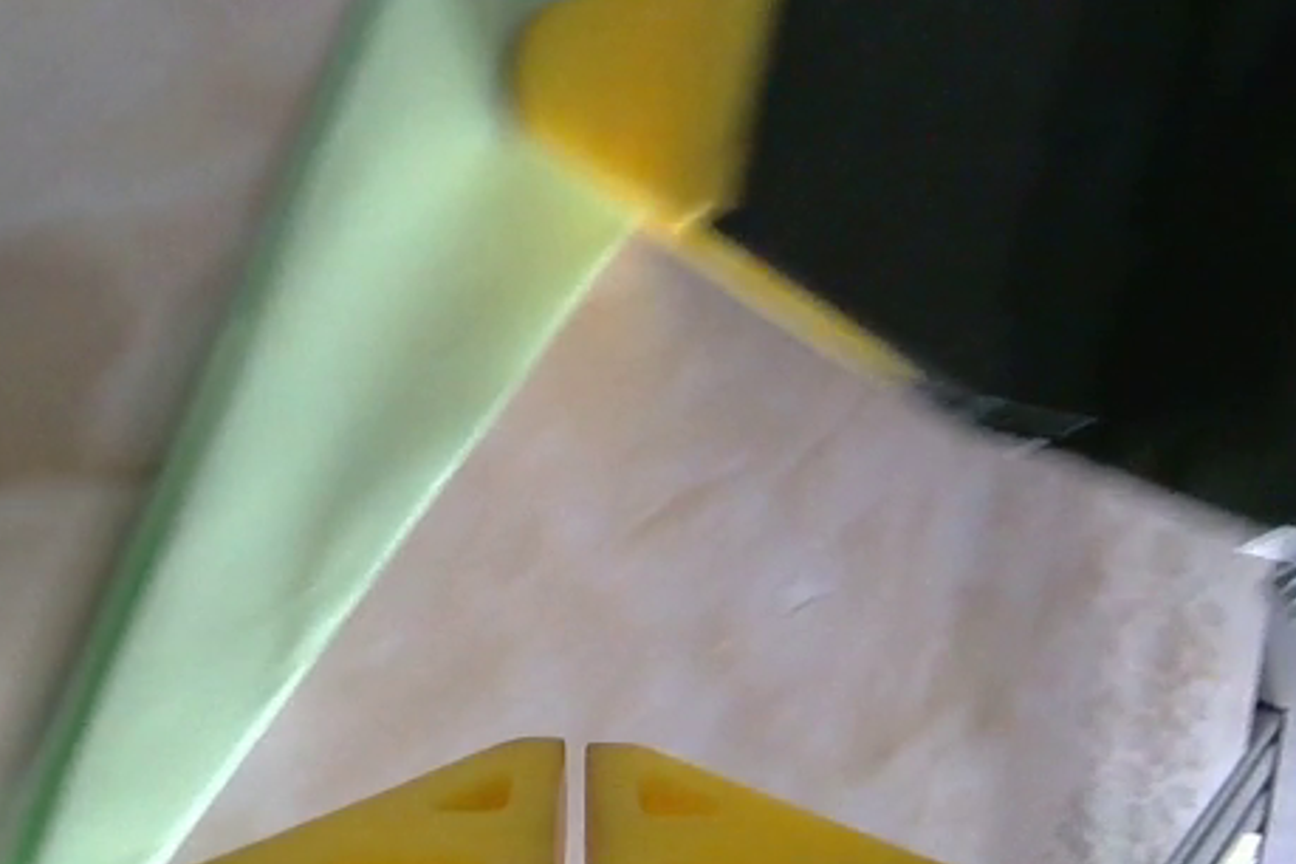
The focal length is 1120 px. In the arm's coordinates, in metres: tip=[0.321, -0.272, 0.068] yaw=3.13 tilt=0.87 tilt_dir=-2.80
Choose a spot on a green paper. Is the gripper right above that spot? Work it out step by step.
Green paper: pixel (393, 413)
Going straight down, the gripper lands at: (238, 624)
Gap right in the image ≈ 0.023 m
Gap up in the image ≈ 0.022 m
Image right, in the arm's axes = (cos(yaw), sin(yaw)) = (cos(3.13), sin(3.13)) = (-1.000, 0.012)
Image up, in the arm's axes = (-sin(yaw), cos(yaw)) = (-0.012, -1.000)
Move = gap right * image right + gap up * image up = 0.023 * (-1.000, 0.012) + 0.022 * (-0.012, -1.000) = (-0.023, -0.022) m
Goal = tip + move = (0.321, -0.272) + (-0.023, -0.022) = (0.298, -0.294) m
Length of the move = sqrt((-0.023)^2 + (-0.022)^2) = 0.032 m
Lined up (within 0.02 m)? 0.032 >= 0.02, so no
